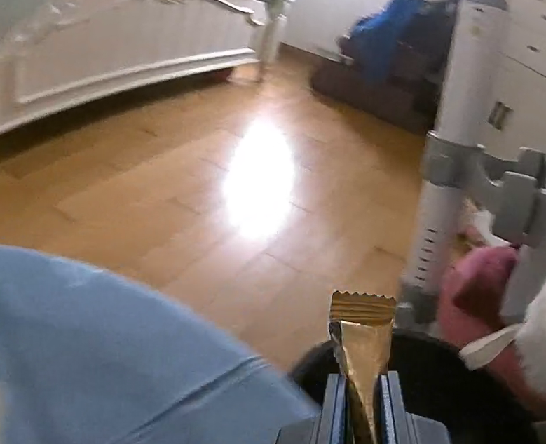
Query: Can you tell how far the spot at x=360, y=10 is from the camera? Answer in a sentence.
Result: I'd say 3013 millimetres.
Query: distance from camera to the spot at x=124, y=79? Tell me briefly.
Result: 1711 millimetres, roughly.
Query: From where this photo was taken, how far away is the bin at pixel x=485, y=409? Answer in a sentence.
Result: It's 403 millimetres away.
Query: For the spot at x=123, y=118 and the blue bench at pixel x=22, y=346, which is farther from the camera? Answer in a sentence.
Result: I'd go with the spot at x=123, y=118.
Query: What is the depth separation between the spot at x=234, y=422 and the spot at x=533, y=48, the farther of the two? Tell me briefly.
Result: About 1590 millimetres further away.
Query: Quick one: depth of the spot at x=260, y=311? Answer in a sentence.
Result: The depth is 1058 millimetres.
